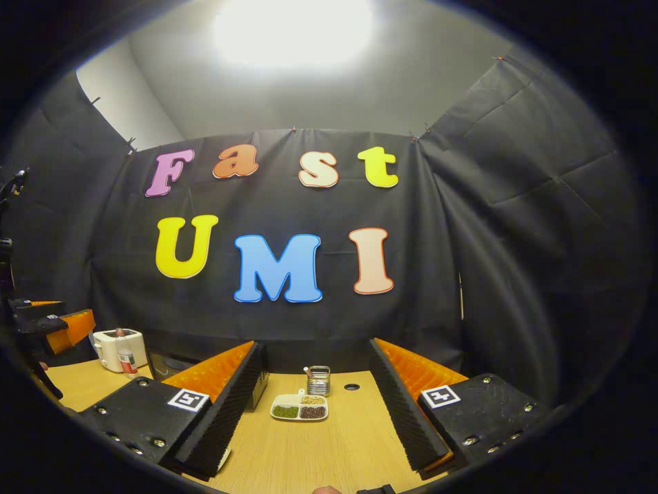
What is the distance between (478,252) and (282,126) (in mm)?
2445

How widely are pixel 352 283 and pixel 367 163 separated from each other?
0.685 meters

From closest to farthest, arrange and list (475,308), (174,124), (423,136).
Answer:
(475,308), (423,136), (174,124)

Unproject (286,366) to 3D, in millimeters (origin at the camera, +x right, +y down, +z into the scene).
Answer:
(-151, 513, 710)

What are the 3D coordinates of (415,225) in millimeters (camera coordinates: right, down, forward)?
(394, -111, 937)

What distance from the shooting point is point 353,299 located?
81.0 cm

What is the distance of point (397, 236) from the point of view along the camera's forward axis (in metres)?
0.909

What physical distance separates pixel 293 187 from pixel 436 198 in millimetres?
694

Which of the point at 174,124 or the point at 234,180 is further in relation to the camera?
the point at 174,124

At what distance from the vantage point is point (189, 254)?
0.814 metres

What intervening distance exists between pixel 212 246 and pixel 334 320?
0.603m

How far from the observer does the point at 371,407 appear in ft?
1.463

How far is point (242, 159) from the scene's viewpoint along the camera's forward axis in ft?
3.247

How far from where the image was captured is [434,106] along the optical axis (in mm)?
1480

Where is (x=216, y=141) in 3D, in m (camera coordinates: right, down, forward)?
(-0.658, -0.726, 1.048)

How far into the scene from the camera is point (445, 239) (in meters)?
0.890

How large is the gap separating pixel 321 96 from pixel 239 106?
911 mm

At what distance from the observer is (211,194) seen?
91.3cm

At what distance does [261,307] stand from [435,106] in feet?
7.542

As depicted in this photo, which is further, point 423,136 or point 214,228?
point 423,136

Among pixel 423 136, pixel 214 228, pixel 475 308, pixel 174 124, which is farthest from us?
pixel 174 124

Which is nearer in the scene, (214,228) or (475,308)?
(475,308)

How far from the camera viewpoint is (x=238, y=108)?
183.5cm
